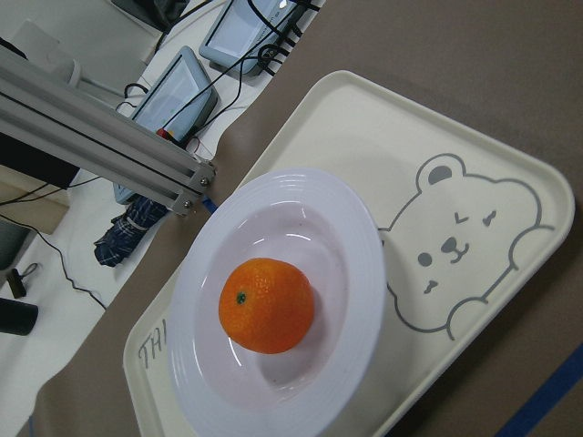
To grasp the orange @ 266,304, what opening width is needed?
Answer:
2.6 in
